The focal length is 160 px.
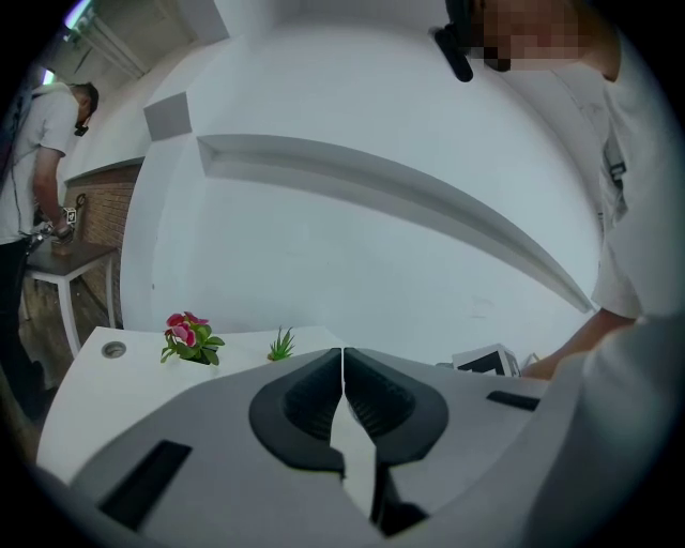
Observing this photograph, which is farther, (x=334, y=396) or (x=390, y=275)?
(x=390, y=275)

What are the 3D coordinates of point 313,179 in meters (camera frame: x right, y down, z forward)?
(-0.128, -0.409, 0.646)

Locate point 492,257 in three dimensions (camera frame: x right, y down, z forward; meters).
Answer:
(0.852, -0.085, 0.720)

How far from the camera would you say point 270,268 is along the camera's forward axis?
2.214 feet

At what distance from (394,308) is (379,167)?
2.016 feet

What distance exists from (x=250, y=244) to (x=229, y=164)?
441mm

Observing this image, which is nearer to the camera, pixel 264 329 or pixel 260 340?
pixel 260 340

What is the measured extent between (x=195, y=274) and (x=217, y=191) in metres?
0.435

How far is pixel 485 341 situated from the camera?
0.771 meters

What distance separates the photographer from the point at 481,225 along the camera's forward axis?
0.697 m

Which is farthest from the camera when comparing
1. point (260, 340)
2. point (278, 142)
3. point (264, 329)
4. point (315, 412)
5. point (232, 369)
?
point (264, 329)

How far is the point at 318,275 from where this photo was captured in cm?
68.7

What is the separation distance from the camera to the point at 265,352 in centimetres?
42.1

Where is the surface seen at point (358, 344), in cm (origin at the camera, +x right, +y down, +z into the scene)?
(7.4, 34.0, 72.6)

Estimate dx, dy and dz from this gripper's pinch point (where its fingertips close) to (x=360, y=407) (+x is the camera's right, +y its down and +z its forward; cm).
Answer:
(0.3, 2.8, -2.9)

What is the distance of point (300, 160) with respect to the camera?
0.629m

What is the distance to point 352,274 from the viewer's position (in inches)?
27.30

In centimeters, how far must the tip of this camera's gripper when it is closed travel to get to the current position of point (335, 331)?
64.3

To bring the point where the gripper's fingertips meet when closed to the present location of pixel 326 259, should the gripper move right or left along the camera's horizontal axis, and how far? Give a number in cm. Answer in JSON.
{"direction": "left", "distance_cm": 7.3}

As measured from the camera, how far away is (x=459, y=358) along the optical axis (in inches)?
5.96

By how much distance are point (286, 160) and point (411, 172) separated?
546 millimetres

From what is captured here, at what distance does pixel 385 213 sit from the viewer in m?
0.674

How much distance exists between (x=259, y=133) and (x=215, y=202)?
39.1 centimetres

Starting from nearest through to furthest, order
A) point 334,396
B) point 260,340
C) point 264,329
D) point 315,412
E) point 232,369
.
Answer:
point 315,412, point 334,396, point 232,369, point 260,340, point 264,329

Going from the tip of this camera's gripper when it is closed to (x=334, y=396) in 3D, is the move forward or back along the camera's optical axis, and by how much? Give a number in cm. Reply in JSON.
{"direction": "back", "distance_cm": 2.1}

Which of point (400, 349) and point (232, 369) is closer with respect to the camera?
point (232, 369)

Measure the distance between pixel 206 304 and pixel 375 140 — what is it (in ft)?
3.489
